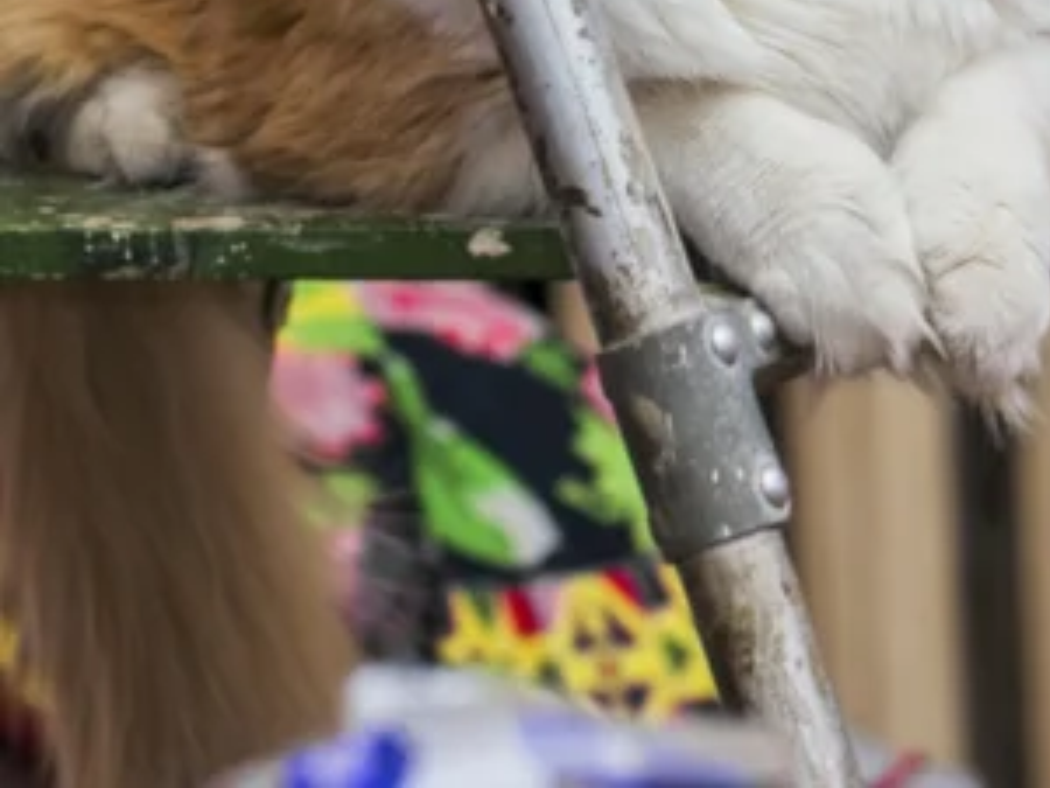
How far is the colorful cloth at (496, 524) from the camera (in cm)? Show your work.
Edge pixels: (292, 295), (717, 703)
Real size ≈ 16.1 cm
Size in the image = √((717 − 292)² + (703 − 295)²) = 589 px
Focal length ≈ 7700 px
Distance = focal length × real size ÷ size in the image = 7700 × 16.1 ÷ 589 = 210.5 cm
